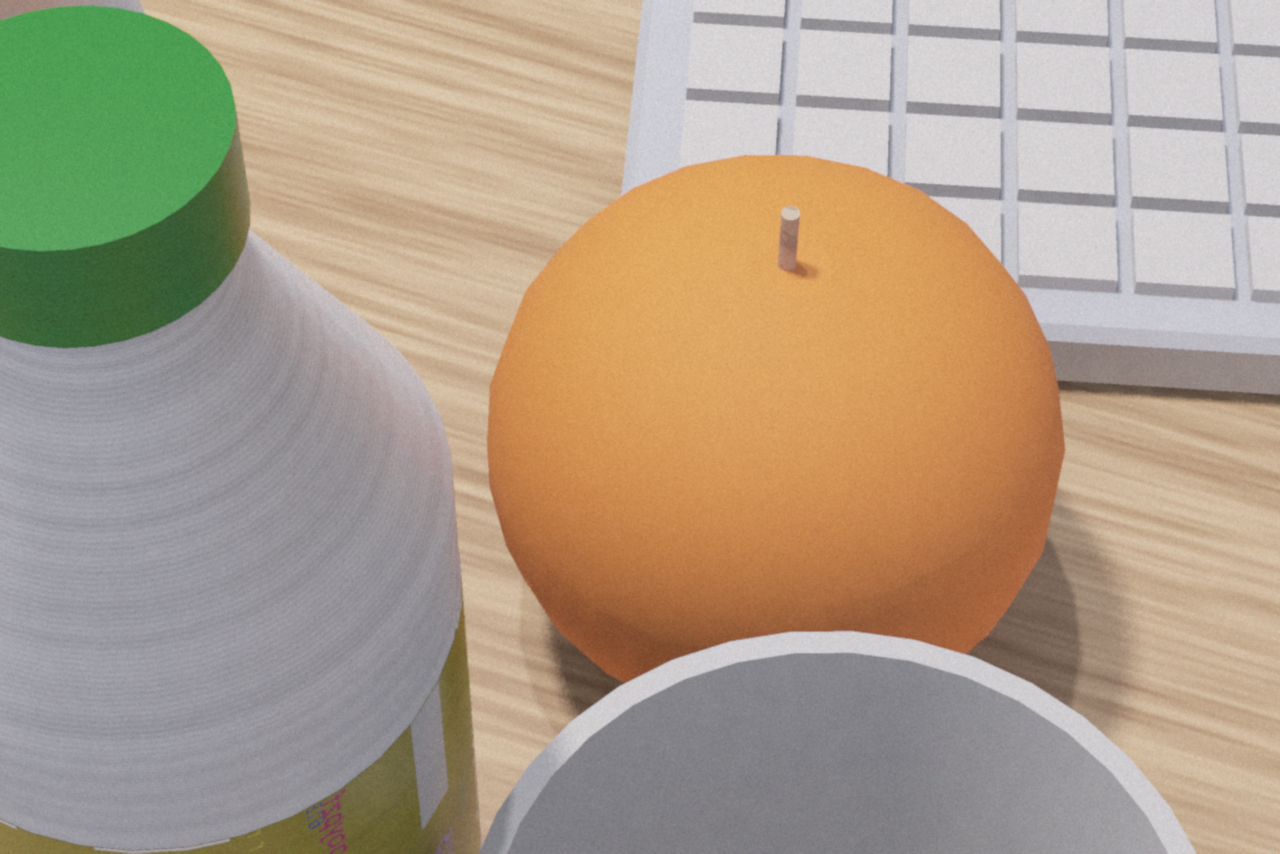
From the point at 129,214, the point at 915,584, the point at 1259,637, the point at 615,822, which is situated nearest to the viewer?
the point at 129,214

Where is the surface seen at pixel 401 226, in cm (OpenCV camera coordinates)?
(-4.1, -3.5, 48.0)

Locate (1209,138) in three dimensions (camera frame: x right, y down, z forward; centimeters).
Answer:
(9.7, -4.9, 47.1)

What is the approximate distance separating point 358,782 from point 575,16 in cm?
25.1

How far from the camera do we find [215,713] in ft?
0.879

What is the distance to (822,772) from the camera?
13.54 inches

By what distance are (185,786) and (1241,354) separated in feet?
0.757

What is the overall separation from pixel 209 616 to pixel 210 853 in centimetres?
3.3

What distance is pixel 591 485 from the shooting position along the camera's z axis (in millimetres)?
372

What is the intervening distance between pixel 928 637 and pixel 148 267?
167 millimetres

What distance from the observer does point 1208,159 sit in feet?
1.536

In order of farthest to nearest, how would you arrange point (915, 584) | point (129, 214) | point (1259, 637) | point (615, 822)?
point (1259, 637)
point (915, 584)
point (615, 822)
point (129, 214)

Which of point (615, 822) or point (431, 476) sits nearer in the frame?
point (431, 476)

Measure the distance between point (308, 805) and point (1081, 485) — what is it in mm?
195

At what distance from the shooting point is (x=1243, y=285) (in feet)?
1.493

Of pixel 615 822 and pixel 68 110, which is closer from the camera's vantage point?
pixel 68 110

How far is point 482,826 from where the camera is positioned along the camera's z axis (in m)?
0.408

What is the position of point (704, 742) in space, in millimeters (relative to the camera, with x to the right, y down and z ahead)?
(8, 38, 336)

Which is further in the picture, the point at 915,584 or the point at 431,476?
the point at 915,584

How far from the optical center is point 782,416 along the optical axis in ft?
1.192

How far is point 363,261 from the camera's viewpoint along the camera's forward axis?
475 mm

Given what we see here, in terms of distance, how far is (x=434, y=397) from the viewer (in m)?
0.457

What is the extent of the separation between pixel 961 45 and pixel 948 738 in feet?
0.602
